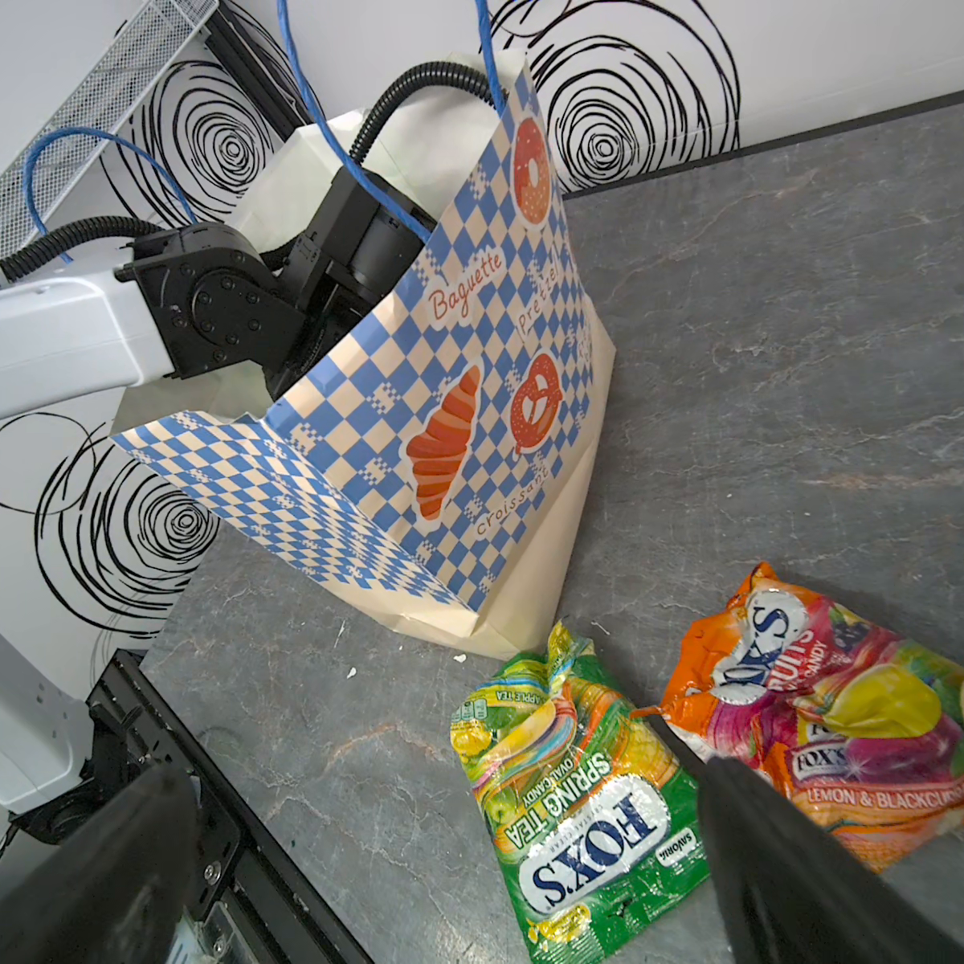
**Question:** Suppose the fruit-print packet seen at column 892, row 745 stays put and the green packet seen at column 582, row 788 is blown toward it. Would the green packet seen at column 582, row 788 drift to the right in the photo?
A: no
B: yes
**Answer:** B

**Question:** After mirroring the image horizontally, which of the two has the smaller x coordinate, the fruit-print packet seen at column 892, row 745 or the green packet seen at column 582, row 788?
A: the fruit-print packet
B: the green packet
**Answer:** A

